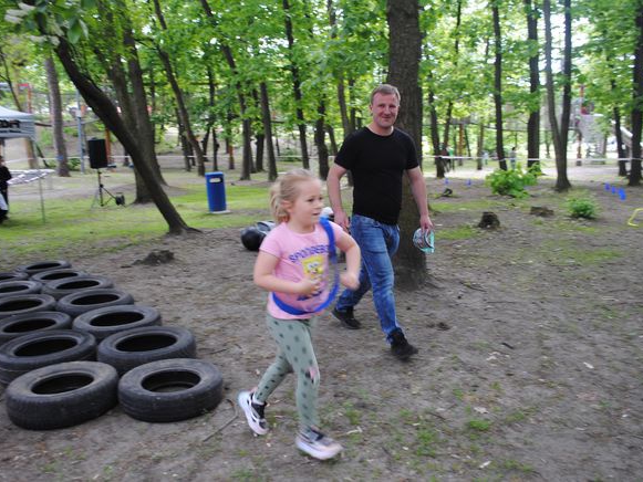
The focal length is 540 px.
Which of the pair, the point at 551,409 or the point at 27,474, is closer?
the point at 27,474

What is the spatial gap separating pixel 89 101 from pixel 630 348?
30.1ft

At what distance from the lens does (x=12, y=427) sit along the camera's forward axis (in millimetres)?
3687

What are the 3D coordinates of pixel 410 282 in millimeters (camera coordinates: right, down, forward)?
(1066, 499, 6457)

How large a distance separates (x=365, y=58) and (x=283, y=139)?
48.6 metres

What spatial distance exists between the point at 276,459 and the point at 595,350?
124 inches

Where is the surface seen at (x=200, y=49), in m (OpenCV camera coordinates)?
(-5.47, -8.72, 24.59)

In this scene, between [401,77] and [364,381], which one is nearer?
[364,381]

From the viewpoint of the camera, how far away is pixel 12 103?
47.1 m

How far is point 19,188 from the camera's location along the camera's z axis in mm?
25166

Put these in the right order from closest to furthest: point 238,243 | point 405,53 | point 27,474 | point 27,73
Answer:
point 27,474
point 405,53
point 238,243
point 27,73

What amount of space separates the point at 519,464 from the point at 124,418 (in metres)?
2.59

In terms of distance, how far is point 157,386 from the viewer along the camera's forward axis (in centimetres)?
417

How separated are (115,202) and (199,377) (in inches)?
617

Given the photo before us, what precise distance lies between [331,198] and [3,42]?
27129 mm

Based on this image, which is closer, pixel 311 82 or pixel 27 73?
pixel 311 82

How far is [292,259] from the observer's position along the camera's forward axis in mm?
2942

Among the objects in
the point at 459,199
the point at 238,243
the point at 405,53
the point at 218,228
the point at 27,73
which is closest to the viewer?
the point at 405,53

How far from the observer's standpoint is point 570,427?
11.5ft

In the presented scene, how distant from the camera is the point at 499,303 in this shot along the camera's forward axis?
6.16 m

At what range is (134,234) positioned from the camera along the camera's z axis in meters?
11.8

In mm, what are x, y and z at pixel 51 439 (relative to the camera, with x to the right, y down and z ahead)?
(-1726, 1271, 3487)

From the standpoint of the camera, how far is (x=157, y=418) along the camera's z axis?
3.63 meters
